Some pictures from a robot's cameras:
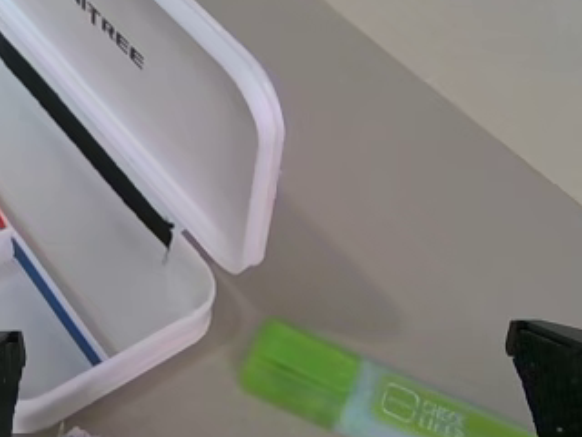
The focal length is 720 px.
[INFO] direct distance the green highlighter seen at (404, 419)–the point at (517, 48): 24.6 cm
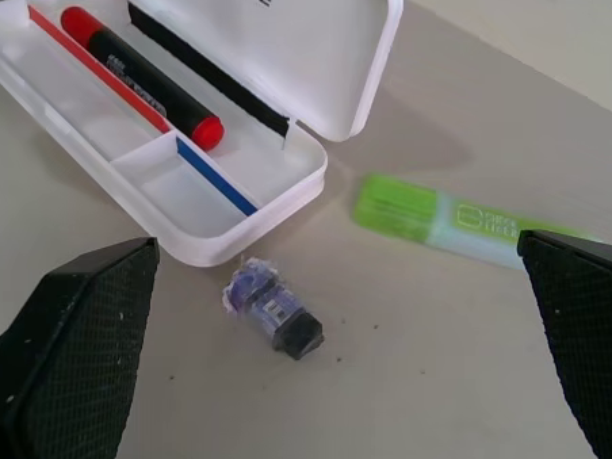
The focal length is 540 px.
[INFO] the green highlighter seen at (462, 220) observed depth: 22.3 cm
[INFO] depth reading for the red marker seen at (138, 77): 24.1 cm
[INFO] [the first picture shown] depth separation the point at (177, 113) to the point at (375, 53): 15.0 cm
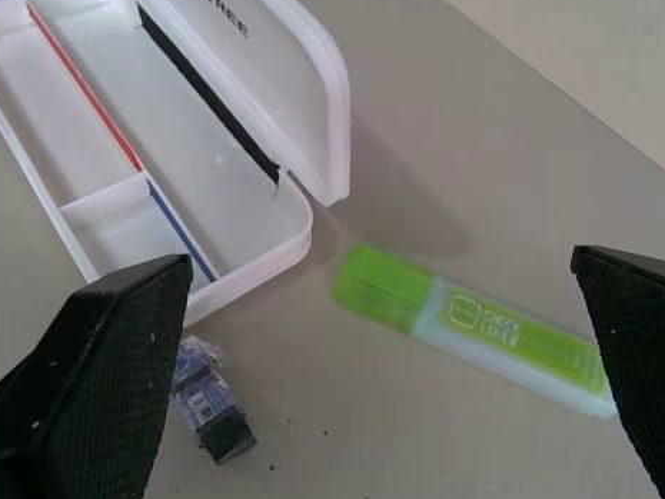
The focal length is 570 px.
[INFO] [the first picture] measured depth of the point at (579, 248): 29.5 cm
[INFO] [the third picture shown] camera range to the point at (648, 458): 8.0 cm
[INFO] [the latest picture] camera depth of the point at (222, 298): 19.9 cm
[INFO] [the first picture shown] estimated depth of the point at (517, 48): 39.2 cm
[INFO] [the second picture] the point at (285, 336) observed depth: 18.1 cm
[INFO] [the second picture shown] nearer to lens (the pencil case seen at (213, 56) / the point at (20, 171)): the point at (20, 171)
